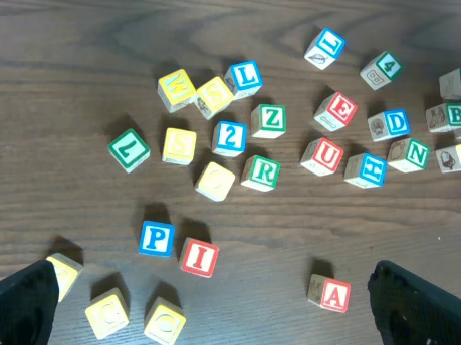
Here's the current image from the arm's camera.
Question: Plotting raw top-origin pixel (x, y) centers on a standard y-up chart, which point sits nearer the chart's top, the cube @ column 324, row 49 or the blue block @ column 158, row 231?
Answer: the blue block

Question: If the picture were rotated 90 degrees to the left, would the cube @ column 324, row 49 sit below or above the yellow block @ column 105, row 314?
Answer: above

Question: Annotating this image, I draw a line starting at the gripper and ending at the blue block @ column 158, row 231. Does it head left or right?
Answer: left

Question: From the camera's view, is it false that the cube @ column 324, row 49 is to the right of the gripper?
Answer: no

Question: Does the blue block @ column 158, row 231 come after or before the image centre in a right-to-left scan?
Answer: after

